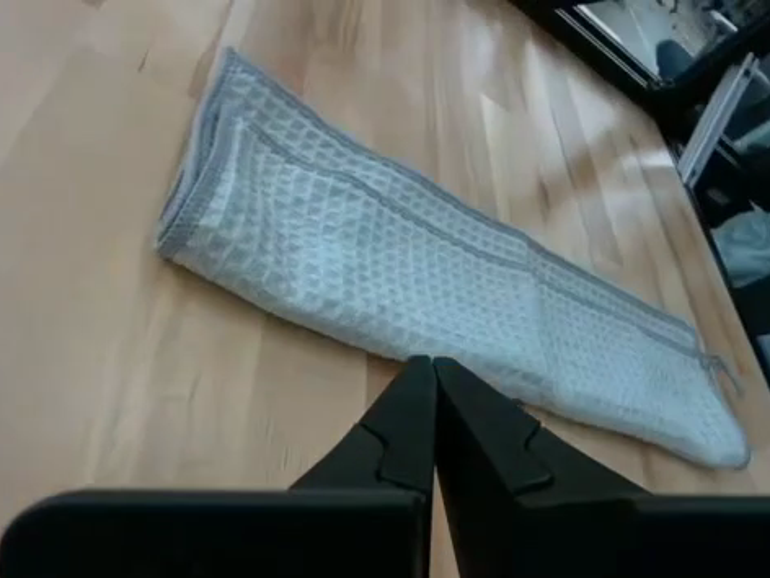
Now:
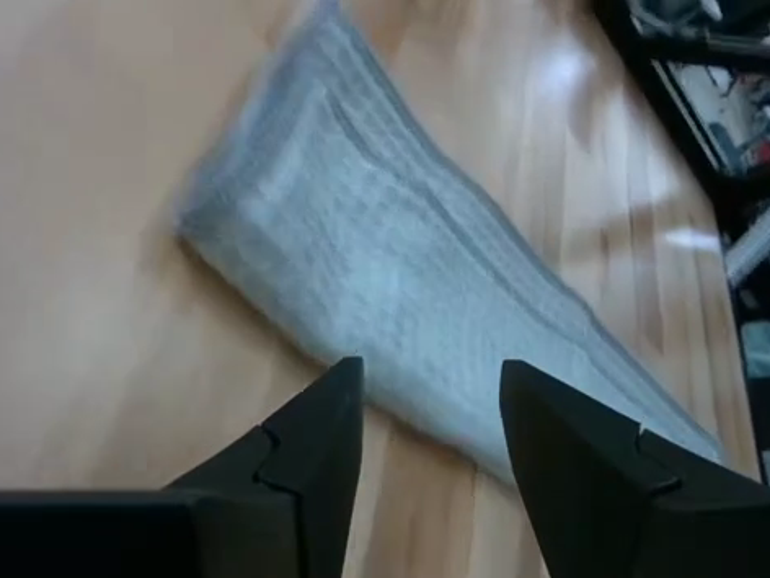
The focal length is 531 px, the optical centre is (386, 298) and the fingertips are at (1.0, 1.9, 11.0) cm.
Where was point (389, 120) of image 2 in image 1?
[308, 131]
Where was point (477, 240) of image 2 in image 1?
[403, 203]
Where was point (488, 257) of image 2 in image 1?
[417, 214]
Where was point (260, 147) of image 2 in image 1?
[204, 177]
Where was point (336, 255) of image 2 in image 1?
[283, 239]
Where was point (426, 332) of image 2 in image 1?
[373, 281]
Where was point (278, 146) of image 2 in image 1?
[218, 172]
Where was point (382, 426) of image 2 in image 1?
[359, 359]
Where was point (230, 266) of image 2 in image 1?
[204, 266]
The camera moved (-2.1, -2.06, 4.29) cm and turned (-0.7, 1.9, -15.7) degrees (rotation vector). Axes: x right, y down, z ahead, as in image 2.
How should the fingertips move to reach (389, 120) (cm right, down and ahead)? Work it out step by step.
In image 1: (308, 131)
Lens distortion: small
Without the rotation = (308, 131) rotated by (0.7, -1.9, 15.7) degrees = (339, 106)
Shift in x = 339 - 389 = -50 px
Pixels from centre = 339 - 386 = -47 px
Depth = (focal length * move right - pixels from centre * move ahead) / shift = (531 * (-2.1) - (-47) * 4.29) / (-50) = (-1115.1 - (-201.63)) / (-50) = -913.47 / (-50) = 18.3 cm
Right of the camera = (x - centre x) * depth / focal length = (389 - 386) * 18.3 / 531 = 0.1 cm
Down from the camera = (y - centre y) * depth / focal length = (120 - 298) * 18.3 / 531 = -6.1 cm
From the fingertips = (right, down, depth) - fingertips = (0.1, -6.1, 18.3) - (1.0, 1.9, 11.0) = (-0.9, -8.0, 7.3) cm
Would closing now pinch that exact spot? no
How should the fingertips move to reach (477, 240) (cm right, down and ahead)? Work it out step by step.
In image 1: (403, 203)
Lens distortion: small
Without the rotation = (403, 203) rotated by (0.7, -1.9, 15.7) degrees = (412, 202)
Shift in x = 412 - 477 = -65 px
Pixels from centre = 412 - 386 = 26 px
Depth = (focal length * move right - pixels from centre * move ahead) / shift = (531 * (-2.1) - 26 * 4.29) / (-65) = (-1115.1 - 111.54) / (-65) = -1226.64 / (-65) = 18.9 cm
Right of the camera = (x - centre x) * depth / focal length = (477 - 386) * 18.9 / 531 = 3.2 cm
Down from the camera = (y - centre y) * depth / focal length = (240 - 298) * 18.9 / 531 = -2.1 cm
From the fingertips = (right, down, depth) - fingertips = (3.2, -2.1, 18.9) - (1.0, 1.9, 11.0) = (2.2, -4.0, 7.9) cm
Would closing now pinch that exact spot? no
